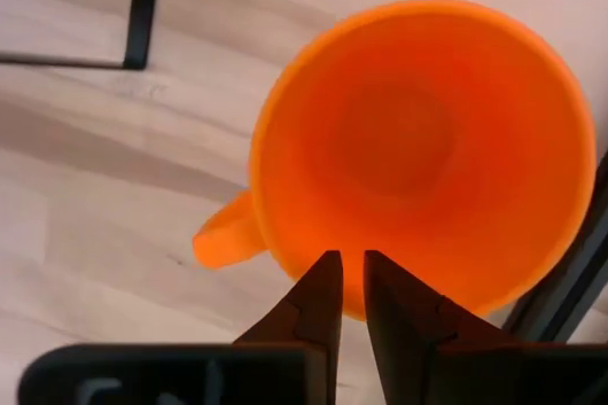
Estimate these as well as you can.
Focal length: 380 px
Advance the TCP 1 inch along its approach direction: would it remain short of the orange mug seen at (422, 163)?
yes
Which side of the fingers is the orange mug seen at (422, 163) on, and how far over? In inches, please. Just the number. Count right as positive.
1.5
